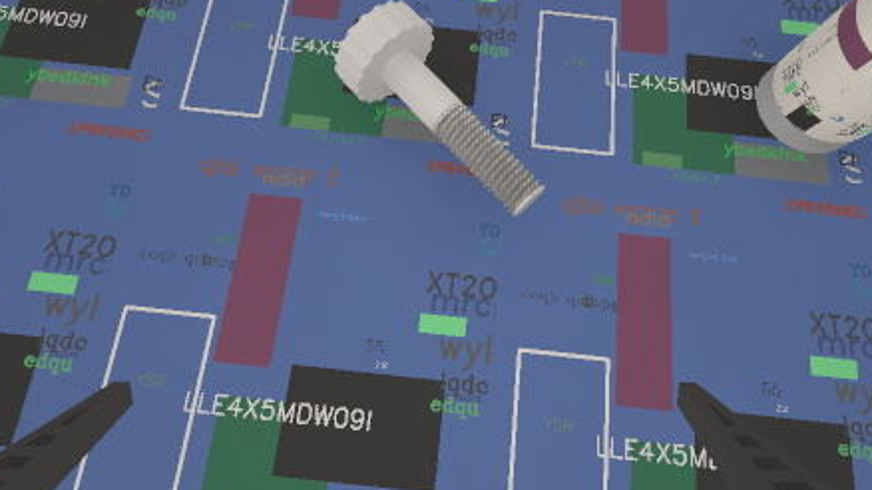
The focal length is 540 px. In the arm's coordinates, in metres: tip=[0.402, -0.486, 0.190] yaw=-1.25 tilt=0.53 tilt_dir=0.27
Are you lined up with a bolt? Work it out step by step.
Bolt: at (393, 62)
Spot straight below the gripper: (422, 373)
Offset right in the picture ≈ -0.016 m
Offset up in the picture ≈ 0.137 m
Picture right, in the arm's axes = (cos(yaw), sin(yaw)) = (cos(-1.25), sin(-1.25)) = (0.315, -0.949)
Picture up, in the arm's axes = (-sin(yaw), cos(yaw)) = (0.949, 0.315)
Move = offset right × picture right + offset up × picture up = -0.016 × (0.315, -0.949) + 0.137 × (0.949, 0.315) = (0.125, 0.058) m
Target = tip + move = (0.402, -0.486) + (0.125, 0.058) = (0.527, -0.428) m
Length of the move = √(0.125² + 0.058²) = 0.138 m
Lined up (within 0.02 m)? 0.138 ≥ 0.02, so no
